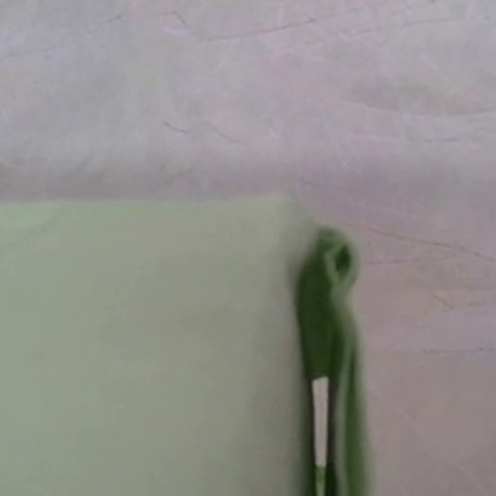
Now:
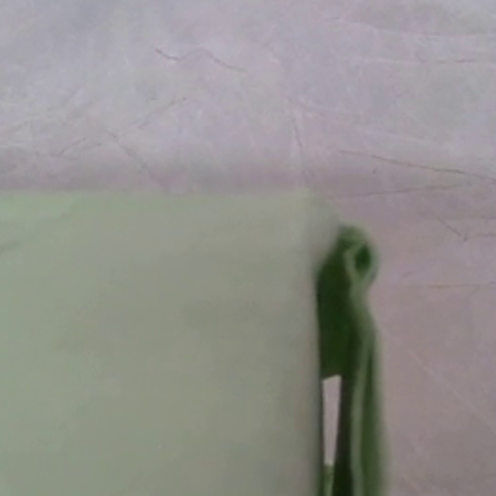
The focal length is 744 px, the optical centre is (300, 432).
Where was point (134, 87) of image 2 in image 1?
[145, 158]
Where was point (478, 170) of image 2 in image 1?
[462, 243]
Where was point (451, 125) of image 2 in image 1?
[437, 200]
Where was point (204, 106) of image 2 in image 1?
[210, 177]
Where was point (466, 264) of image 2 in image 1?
[452, 332]
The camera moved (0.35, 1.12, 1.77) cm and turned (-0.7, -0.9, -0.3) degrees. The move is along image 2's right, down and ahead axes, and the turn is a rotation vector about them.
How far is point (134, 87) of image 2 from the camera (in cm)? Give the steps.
In image 1: (145, 158)
Lens distortion: small
Without the rotation = (145, 158) rotated by (0.7, 0.9, 0.3) degrees = (158, 148)
Disparity in y = 148 - 87 = 61 px
Pixels from centre = 148 - 432 = -284 px
Depth = (focal length * move down - pixels from centre * move ahead) / disparity = (744 * 1.12 - (-284) * 1.77) / 61 = (833.28 - (-502.68)) / 61 = 1335.96 / 61 = 21.9 cm
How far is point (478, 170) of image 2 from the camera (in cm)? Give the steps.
In image 1: (462, 243)
Lens distortion: small
Without the rotation = (462, 243) rotated by (0.7, 0.9, 0.3) degrees = (476, 233)
Disparity in y = 233 - 170 = 63 px
Pixels from centre = 233 - 432 = -199 px
Depth = (focal length * move down - pixels from centre * move ahead) / disparity = (744 * 1.12 - (-199) * 1.77) / 63 = (833.28 - (-352.23)) / 63 = 1185.51 / 63 = 18.8 cm
